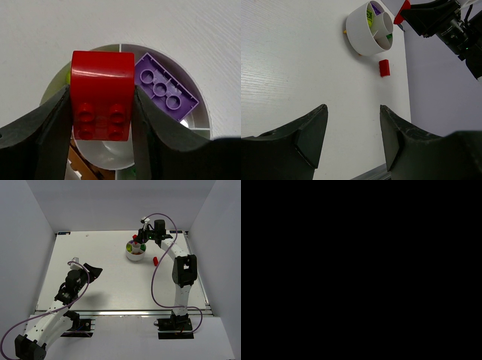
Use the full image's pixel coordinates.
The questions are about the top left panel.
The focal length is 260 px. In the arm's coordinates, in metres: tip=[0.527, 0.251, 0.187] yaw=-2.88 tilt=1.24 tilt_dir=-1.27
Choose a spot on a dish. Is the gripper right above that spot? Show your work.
Dish: at (204, 110)
Spot straight below the gripper: (102, 91)
Offset right in the image: about 0.071 m
Offset up in the image: about 0.000 m
Image right, in the arm's axes = (cos(yaw), sin(yaw)) = (cos(-2.88), sin(-2.88)) = (-0.966, -0.259)
Image up, in the arm's axes = (-sin(yaw), cos(yaw)) = (0.259, -0.966)
Move = offset right * image right + offset up * image up = 0.071 * (-0.966, -0.259) + 0.000 * (0.259, -0.966) = (-0.069, -0.018) m
New position = tip + move = (0.527, 0.251) + (-0.069, -0.018) = (0.458, 0.233) m
Distance to move = sqrt((-0.069)^2 + (-0.018)^2) = 0.071 m
Lined up (within 0.02 m)? 0.071 >= 0.02, so no
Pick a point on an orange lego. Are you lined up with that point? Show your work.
Orange lego: at (90, 173)
Spot straight below the gripper: (102, 91)
Offset right in the image: about -0.029 m
Offset up in the image: about -0.051 m
Image right, in the arm's axes = (cos(yaw), sin(yaw)) = (cos(-2.88), sin(-2.88)) = (-0.966, -0.259)
Image up, in the arm's axes = (-sin(yaw), cos(yaw)) = (0.259, -0.966)
Move = offset right * image right + offset up * image up = -0.029 * (-0.966, -0.259) + (-0.051) * (0.259, -0.966) = (0.015, 0.057) m
New position = tip + move = (0.527, 0.251) + (0.015, 0.057) = (0.542, 0.308) m
Distance to move = sqrt(0.015^2 + 0.057^2) = 0.059 m
Lined up (within 0.02 m)? 0.059 >= 0.02, so no
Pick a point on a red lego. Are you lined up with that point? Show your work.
Red lego: at (102, 95)
Spot straight below the gripper: (102, 91)
Offset right in the image: about 0.003 m
Offset up in the image: about -0.006 m
Image right, in the arm's axes = (cos(yaw), sin(yaw)) = (cos(-2.88), sin(-2.88)) = (-0.966, -0.259)
Image up, in the arm's axes = (-sin(yaw), cos(yaw)) = (0.259, -0.966)
Move = offset right * image right + offset up * image up = 0.003 * (-0.966, -0.259) + (-0.006) * (0.259, -0.966) = (-0.004, 0.005) m
New position = tip + move = (0.527, 0.251) + (-0.004, 0.005) = (0.523, 0.256) m
Distance to move = sqrt((-0.004)^2 + 0.005^2) = 0.006 m
Lined up (within 0.02 m)? 0.006 < 0.02, so yes
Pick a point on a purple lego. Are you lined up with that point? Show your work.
Purple lego: at (167, 90)
Spot straight below the gripper: (102, 91)
Offset right in the image: about 0.043 m
Offset up in the image: about 0.018 m
Image right, in the arm's axes = (cos(yaw), sin(yaw)) = (cos(-2.88), sin(-2.88)) = (-0.966, -0.259)
Image up, in the arm's axes = (-sin(yaw), cos(yaw)) = (0.259, -0.966)
Move = offset right * image right + offset up * image up = 0.043 * (-0.966, -0.259) + 0.018 * (0.259, -0.966) = (-0.037, -0.029) m
New position = tip + move = (0.527, 0.251) + (-0.037, -0.029) = (0.490, 0.222) m
Distance to move = sqrt((-0.037)^2 + (-0.029)^2) = 0.047 m
Lined up (within 0.02 m)? 0.047 >= 0.02, so no
